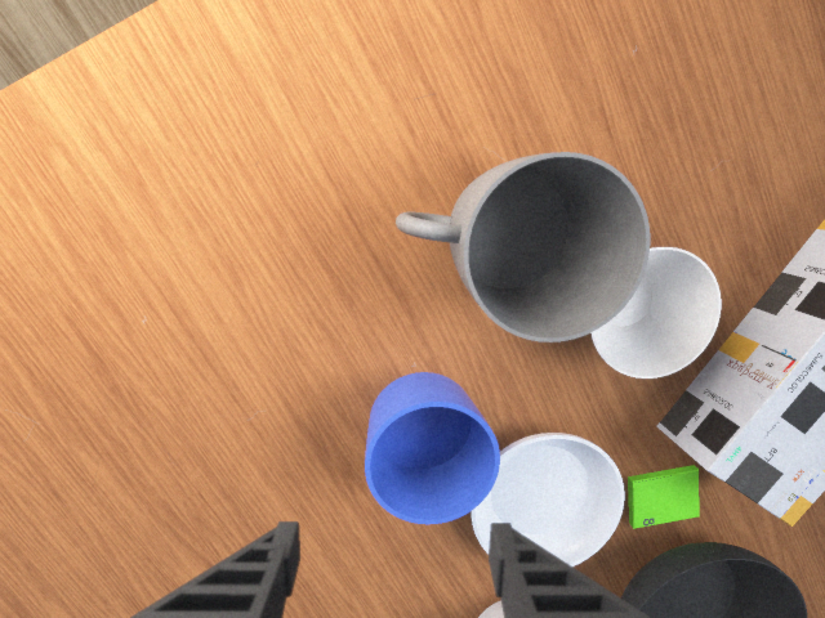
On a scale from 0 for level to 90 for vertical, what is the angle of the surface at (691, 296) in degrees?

63

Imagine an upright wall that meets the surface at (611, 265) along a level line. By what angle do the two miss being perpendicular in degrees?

87

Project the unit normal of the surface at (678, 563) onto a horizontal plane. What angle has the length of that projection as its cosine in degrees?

8

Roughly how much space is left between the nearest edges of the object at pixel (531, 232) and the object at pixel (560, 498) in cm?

9.7

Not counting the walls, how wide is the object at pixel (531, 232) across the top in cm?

9.1

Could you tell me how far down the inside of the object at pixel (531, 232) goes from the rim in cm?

9.0

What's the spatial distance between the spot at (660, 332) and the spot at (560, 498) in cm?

14.6

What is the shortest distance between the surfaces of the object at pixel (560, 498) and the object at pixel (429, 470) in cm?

1.1

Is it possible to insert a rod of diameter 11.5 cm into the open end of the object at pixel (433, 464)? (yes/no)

No.

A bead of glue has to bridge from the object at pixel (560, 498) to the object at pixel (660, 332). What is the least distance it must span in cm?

6.2

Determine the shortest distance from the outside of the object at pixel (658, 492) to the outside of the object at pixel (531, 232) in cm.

16.9

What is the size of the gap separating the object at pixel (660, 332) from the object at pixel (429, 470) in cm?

8.2

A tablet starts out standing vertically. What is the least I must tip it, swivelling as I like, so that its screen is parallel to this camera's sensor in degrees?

75

